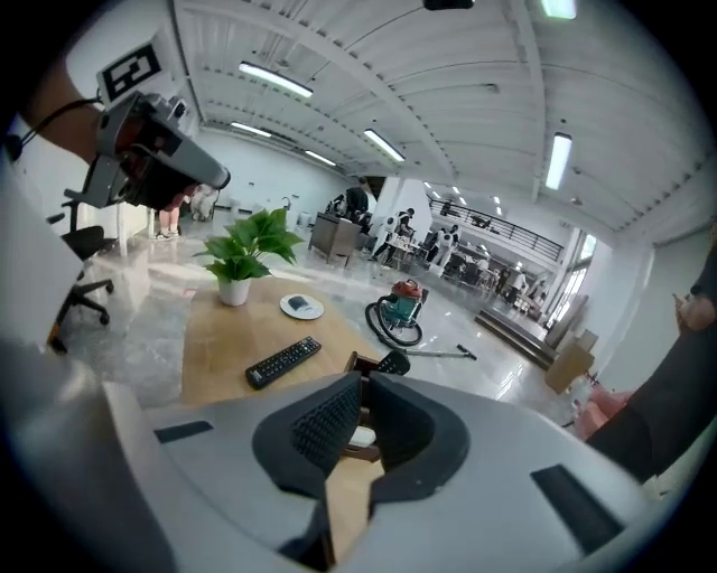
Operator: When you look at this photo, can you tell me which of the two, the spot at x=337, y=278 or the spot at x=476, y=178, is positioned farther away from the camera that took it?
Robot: The spot at x=476, y=178.
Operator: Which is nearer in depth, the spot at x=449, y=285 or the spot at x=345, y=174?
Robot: The spot at x=449, y=285.
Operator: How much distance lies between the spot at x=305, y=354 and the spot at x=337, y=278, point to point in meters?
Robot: 1.99 metres.
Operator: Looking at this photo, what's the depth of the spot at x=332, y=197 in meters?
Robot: 5.99 metres.
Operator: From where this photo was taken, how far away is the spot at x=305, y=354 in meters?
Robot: 0.38 metres.
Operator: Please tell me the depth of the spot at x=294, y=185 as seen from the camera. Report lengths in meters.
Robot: 5.16 metres.
